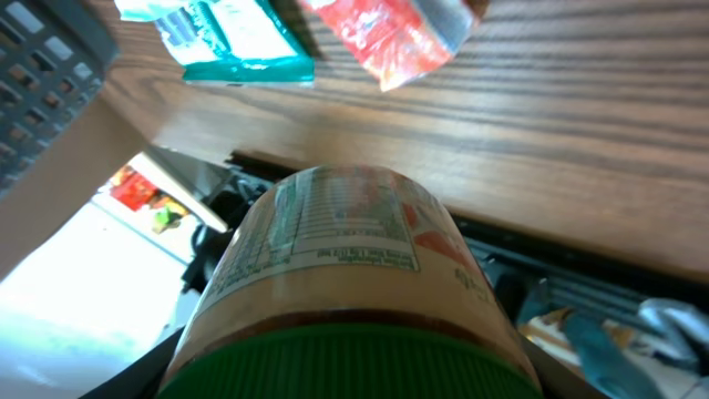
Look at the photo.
The picture puts the point at (x=512, y=244) at a depth of 28 centimetres.
As far as I can tell, the point at (x=245, y=162) is 49 centimetres from the camera.
Between the point at (x=100, y=234) and the point at (x=58, y=73), the one lying at greater depth is the point at (x=100, y=234).
Relative to the camera, the point at (x=114, y=318) sits at a depth of 234 centimetres.
The range from the camera to the point at (x=628, y=299) is 24 centimetres.
A straight line from the point at (x=628, y=299) to the point at (x=114, y=318) would be 282 centimetres long.
The z-distance from the camera to the point at (x=60, y=267) is 211 centimetres.
